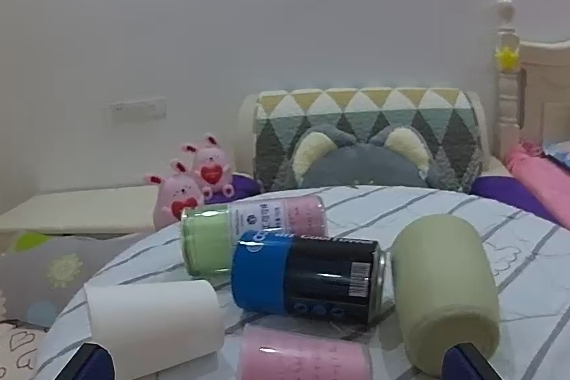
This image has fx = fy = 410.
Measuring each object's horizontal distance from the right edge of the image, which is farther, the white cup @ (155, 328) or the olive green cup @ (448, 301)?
the white cup

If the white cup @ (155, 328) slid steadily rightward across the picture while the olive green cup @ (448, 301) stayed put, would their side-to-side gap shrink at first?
yes

